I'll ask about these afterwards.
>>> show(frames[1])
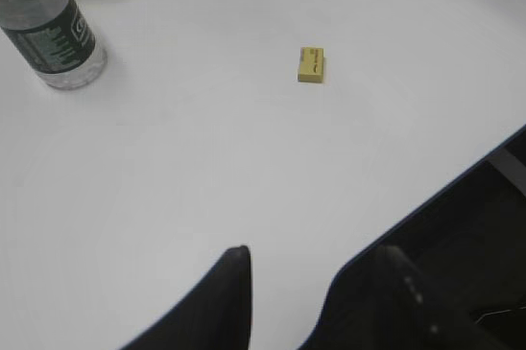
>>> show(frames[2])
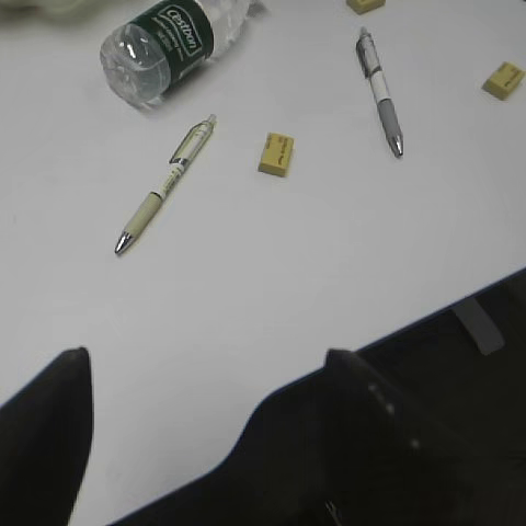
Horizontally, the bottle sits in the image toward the left.
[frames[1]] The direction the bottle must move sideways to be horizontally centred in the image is right.
